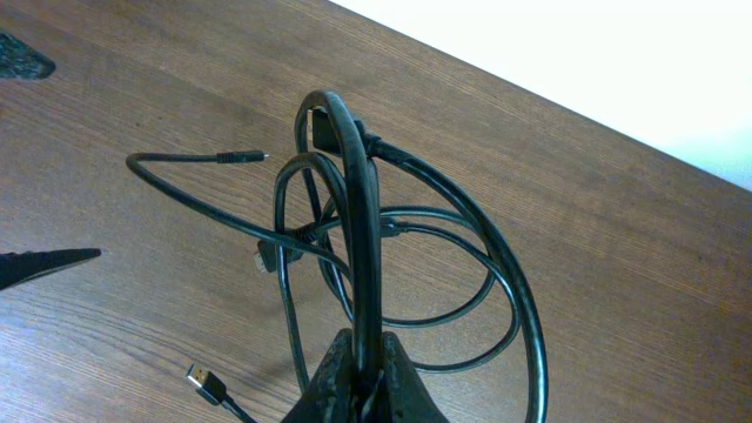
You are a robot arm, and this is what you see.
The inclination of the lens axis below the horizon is 80 degrees.
